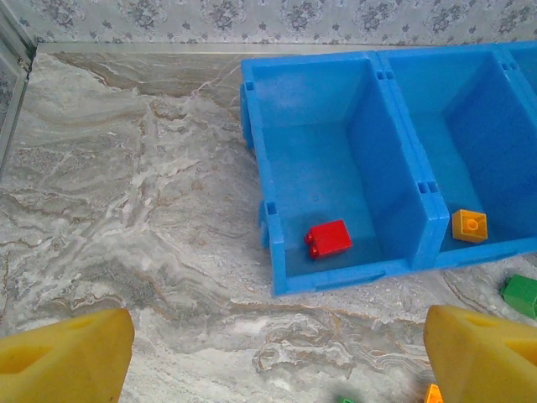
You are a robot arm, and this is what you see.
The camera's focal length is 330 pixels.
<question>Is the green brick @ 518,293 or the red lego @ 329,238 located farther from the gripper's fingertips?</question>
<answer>green brick</answer>
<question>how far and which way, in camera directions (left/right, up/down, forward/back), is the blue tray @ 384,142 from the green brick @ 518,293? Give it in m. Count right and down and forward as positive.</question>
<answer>[-0.156, -0.167, -0.013]</answer>
